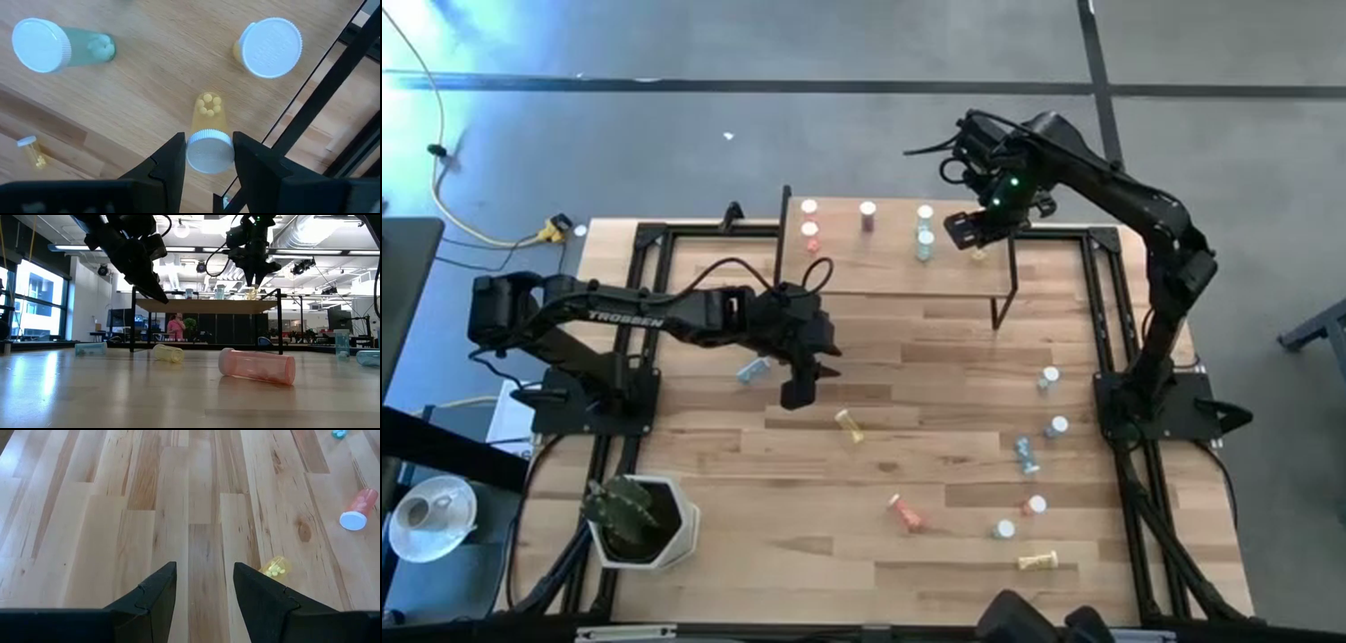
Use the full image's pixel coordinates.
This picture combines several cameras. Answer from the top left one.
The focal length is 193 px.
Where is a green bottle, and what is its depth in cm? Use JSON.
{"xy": [39, 36], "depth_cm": 9.0}
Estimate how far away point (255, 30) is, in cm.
8.3
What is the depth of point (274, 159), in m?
0.072
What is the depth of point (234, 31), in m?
0.142
